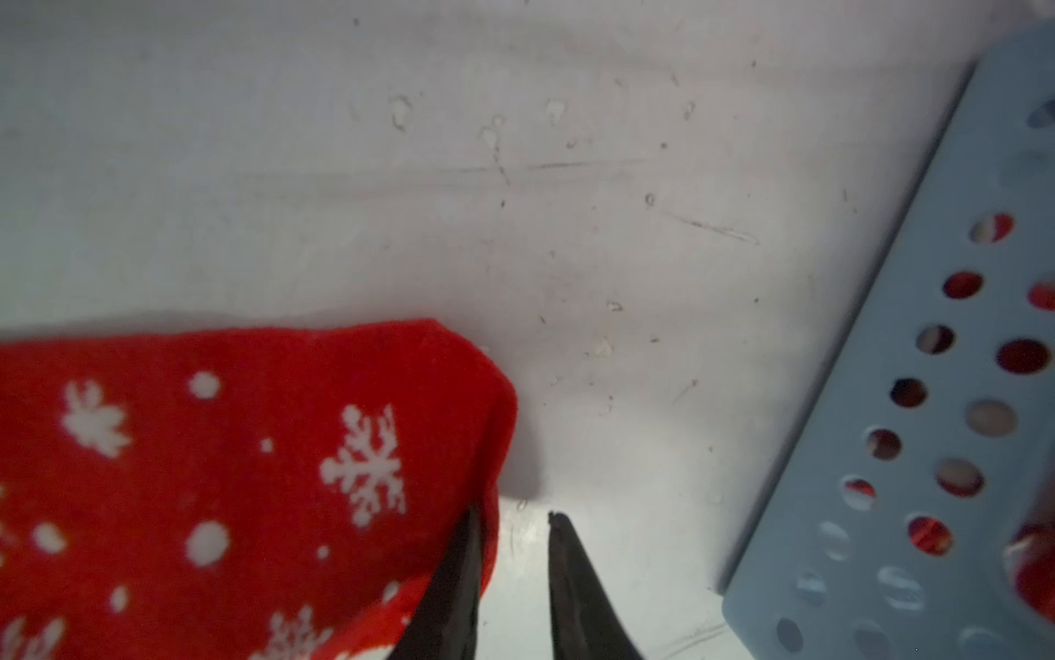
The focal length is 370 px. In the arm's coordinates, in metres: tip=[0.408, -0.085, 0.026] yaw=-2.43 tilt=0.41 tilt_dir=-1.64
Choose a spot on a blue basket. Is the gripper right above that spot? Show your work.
Blue basket: pixel (878, 344)
Going straight down, the gripper lands at: (512, 517)
Error right in the image: about 0.108 m
Error up in the image: about 0.041 m
Image right, in the arm's axes = (cos(yaw), sin(yaw)) = (cos(-2.43), sin(-2.43)) = (-0.757, -0.653)
Image up, in the arm's axes = (-sin(yaw), cos(yaw)) = (0.653, -0.757)
Move = error right * image right + error up * image up = 0.108 * (-0.757, -0.653) + 0.041 * (0.653, -0.757) = (-0.055, -0.102) m
Goal = tip + move = (0.408, -0.085) + (-0.055, -0.102) = (0.353, -0.187) m
Distance to move = sqrt((-0.055)^2 + (-0.102)^2) = 0.116 m
Lined up (within 0.02 m)? 0.116 >= 0.02, so no
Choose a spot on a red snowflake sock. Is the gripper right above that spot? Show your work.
Red snowflake sock: pixel (229, 457)
Going straight down, the gripper lands at: (512, 517)
Error right in the image: about -0.059 m
Error up in the image: about 0.030 m
Image right, in the arm's axes = (cos(yaw), sin(yaw)) = (cos(-2.43), sin(-2.43)) = (-0.757, -0.653)
Image up, in the arm's axes = (-sin(yaw), cos(yaw)) = (0.653, -0.757)
Move = error right * image right + error up * image up = -0.059 * (-0.757, -0.653) + 0.030 * (0.653, -0.757) = (0.064, 0.016) m
Goal = tip + move = (0.408, -0.085) + (0.064, 0.016) = (0.472, -0.069) m
Distance to move = sqrt(0.064^2 + 0.016^2) = 0.066 m
Lined up (within 0.02 m)? 0.066 >= 0.02, so no
